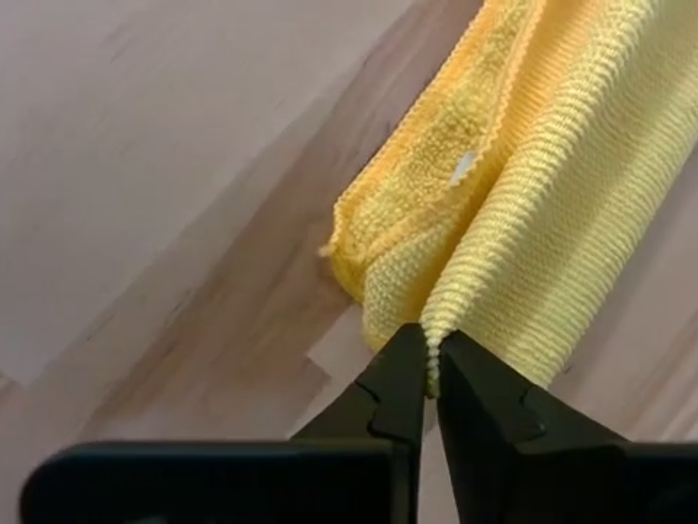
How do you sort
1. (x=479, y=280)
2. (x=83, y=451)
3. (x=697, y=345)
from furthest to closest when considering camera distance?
(x=697, y=345) → (x=479, y=280) → (x=83, y=451)

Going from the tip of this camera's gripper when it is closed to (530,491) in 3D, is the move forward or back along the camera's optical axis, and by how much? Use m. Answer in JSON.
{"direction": "back", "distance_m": 0.057}

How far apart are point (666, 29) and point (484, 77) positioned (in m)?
0.051

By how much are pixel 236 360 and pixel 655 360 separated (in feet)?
0.463

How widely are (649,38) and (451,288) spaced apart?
0.087 meters

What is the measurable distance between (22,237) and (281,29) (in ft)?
0.266

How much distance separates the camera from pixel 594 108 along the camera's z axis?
0.114 meters

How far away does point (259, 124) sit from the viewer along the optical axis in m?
0.125

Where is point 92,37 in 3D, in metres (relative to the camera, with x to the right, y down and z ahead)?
(-0.060, -0.053, 0.117)

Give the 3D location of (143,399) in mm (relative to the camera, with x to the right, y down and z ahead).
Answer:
(-54, 36, 128)

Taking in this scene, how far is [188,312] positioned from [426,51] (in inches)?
3.79

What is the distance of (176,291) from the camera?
12.7 cm

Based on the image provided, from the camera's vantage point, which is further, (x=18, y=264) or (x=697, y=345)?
(x=697, y=345)

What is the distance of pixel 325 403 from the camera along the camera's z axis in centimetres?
13.7

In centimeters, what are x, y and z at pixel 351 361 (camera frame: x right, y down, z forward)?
(0.1, 2.9, 13.7)

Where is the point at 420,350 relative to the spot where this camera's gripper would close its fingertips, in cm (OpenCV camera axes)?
(-0.7, -0.4, -2.0)

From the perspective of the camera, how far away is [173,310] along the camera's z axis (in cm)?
12.7

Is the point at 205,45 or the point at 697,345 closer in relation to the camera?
the point at 205,45

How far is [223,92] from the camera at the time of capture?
0.123 meters

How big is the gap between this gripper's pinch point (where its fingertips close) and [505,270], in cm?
2.6

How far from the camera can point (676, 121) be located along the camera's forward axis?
0.420 feet

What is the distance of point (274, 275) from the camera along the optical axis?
130 mm

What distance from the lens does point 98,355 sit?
4.93 inches

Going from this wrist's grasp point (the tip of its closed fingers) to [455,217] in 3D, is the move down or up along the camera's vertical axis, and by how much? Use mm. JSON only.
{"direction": "up", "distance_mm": 32}

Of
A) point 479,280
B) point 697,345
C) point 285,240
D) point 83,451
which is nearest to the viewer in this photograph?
point 83,451

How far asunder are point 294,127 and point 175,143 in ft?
0.098
